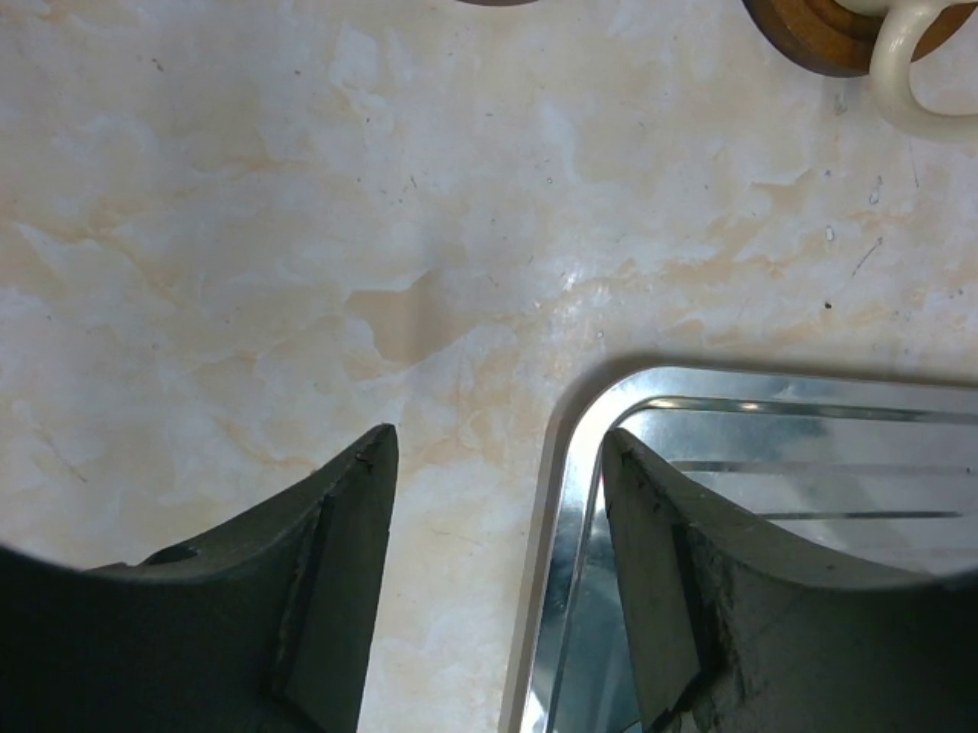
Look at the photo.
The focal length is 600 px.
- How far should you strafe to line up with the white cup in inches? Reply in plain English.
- Best guess: 5.1 inches to the right.
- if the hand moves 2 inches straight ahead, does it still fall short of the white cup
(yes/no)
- yes
